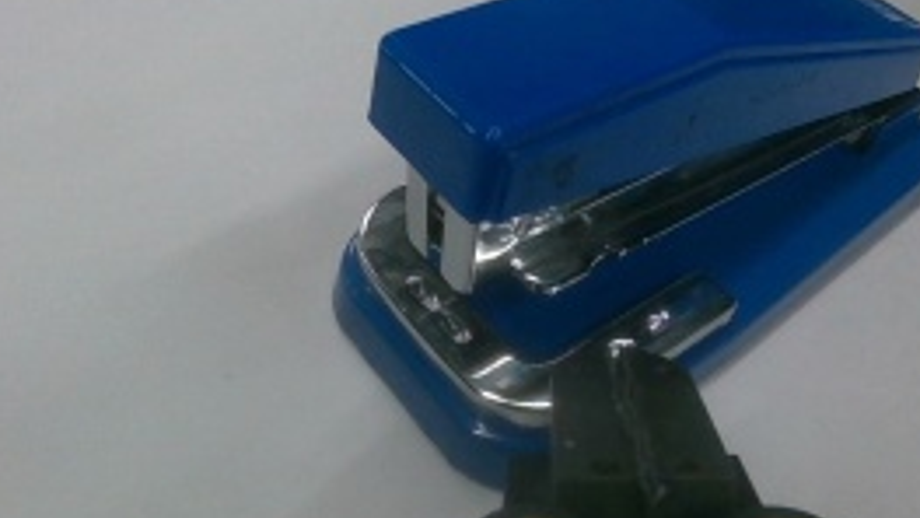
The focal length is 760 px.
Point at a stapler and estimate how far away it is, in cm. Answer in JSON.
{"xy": [659, 127], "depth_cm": 9.7}
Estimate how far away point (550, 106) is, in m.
0.084
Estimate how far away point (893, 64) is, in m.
0.133
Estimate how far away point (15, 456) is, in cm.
11.2
